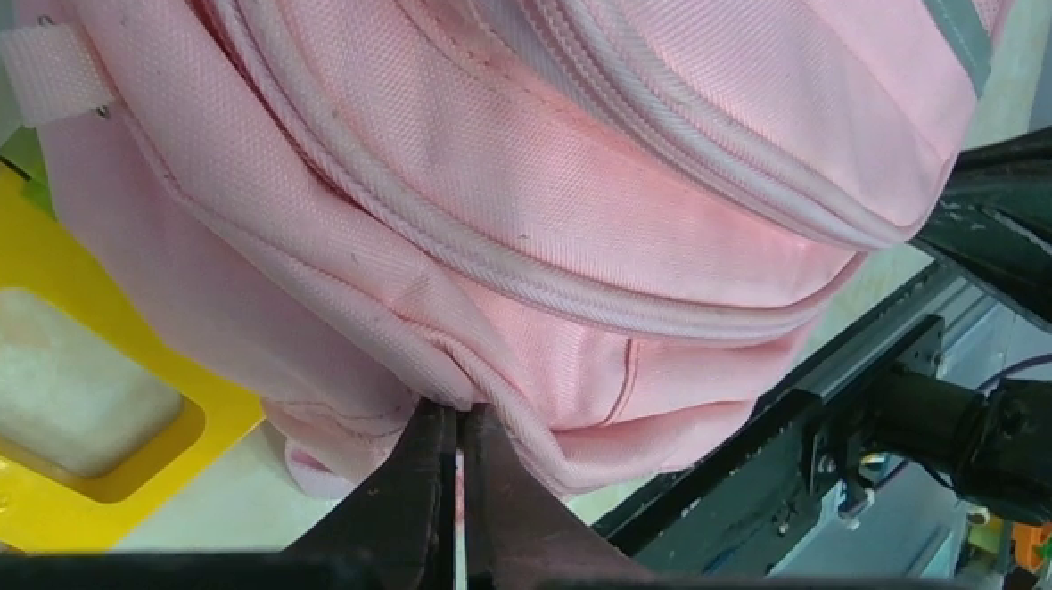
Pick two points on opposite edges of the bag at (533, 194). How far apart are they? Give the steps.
Actual size ≈ 19.6 cm
Edges: (54, 194), (936, 194)
Size in the image = 936 - 54 = 882 px
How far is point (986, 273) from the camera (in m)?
0.266
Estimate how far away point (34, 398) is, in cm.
19.5
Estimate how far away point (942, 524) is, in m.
0.811
